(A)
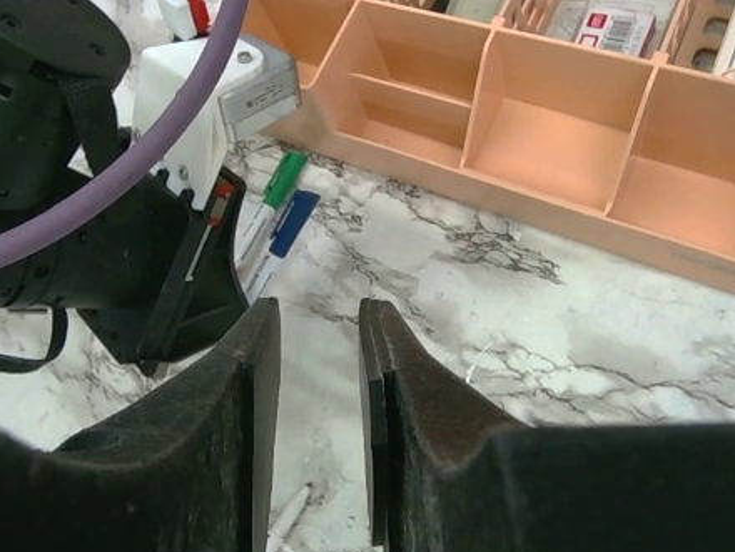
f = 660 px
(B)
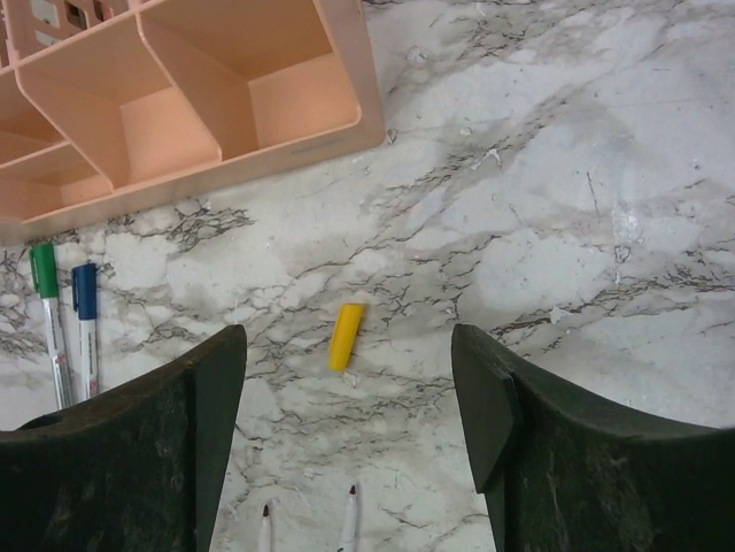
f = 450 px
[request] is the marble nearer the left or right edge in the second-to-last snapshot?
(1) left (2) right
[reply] 2
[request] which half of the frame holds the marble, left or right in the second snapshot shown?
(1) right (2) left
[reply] 1
